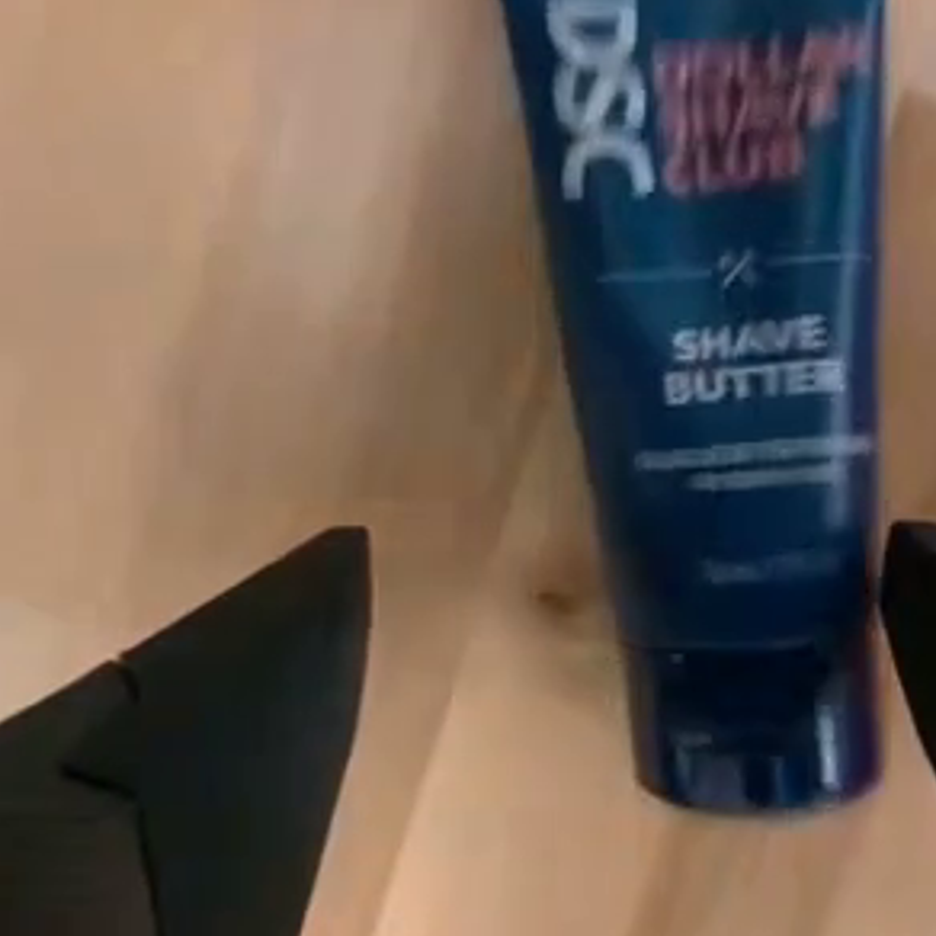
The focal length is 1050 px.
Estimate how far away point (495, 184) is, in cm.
12.3
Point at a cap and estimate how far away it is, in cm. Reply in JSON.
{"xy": [754, 719], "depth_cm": 10.4}
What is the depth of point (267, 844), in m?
0.078
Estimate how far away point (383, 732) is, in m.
0.132
